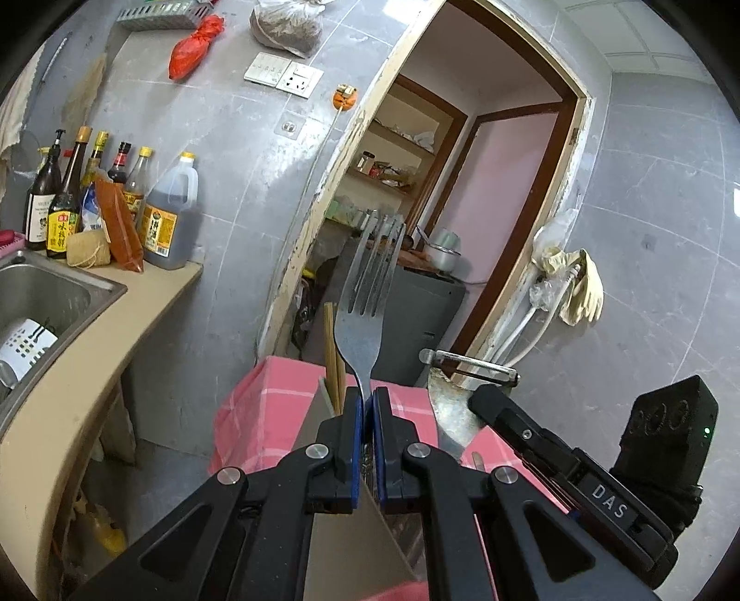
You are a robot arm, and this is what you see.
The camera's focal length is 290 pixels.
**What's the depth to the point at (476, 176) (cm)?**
151.4 cm from the camera.

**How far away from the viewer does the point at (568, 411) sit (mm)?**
Depth: 709 mm.

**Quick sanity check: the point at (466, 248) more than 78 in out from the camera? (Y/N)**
N

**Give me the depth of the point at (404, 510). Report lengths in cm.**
The point at (404, 510) sits about 6.6 cm away.

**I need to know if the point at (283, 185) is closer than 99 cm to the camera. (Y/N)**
Y

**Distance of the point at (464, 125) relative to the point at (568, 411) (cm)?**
They're about 201.3 cm apart.

